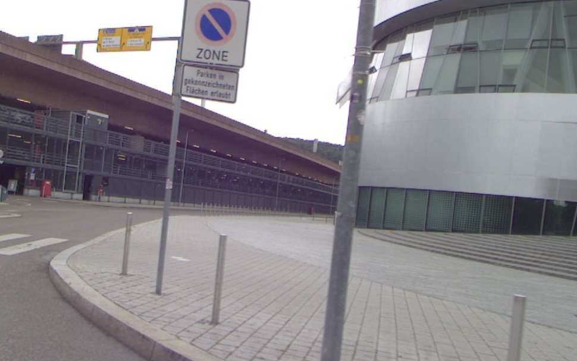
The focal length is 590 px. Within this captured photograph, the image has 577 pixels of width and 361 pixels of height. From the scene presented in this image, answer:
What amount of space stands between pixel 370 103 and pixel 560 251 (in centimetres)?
3181

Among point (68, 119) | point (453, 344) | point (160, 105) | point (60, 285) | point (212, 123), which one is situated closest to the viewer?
point (453, 344)

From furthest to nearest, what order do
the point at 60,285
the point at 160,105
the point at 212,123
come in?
the point at 212,123, the point at 160,105, the point at 60,285

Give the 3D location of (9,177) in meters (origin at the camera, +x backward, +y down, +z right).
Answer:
(-53.84, -0.30, -26.95)

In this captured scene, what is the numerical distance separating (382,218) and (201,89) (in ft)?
159

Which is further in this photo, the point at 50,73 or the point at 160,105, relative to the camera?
the point at 160,105

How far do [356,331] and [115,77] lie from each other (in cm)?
5234

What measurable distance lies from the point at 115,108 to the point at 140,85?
484 centimetres

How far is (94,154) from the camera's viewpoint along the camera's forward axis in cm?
5146

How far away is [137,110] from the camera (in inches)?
2561

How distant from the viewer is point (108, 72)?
54002mm

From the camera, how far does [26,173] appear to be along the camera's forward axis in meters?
44.2

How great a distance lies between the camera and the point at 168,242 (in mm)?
15897

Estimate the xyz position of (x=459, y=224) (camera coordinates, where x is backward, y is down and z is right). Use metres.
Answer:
(-49.72, 3.51, 13.55)

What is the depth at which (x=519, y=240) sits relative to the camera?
4052 cm

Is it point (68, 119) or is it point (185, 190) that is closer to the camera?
point (68, 119)

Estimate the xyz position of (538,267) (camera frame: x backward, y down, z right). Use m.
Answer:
(-26.84, 3.62, 10.57)

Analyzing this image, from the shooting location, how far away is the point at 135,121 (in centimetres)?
6509

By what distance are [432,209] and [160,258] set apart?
41.1 m

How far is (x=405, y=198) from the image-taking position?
174 ft

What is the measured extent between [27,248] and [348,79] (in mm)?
8793

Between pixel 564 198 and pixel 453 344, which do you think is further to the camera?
pixel 564 198

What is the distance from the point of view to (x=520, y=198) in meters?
47.8
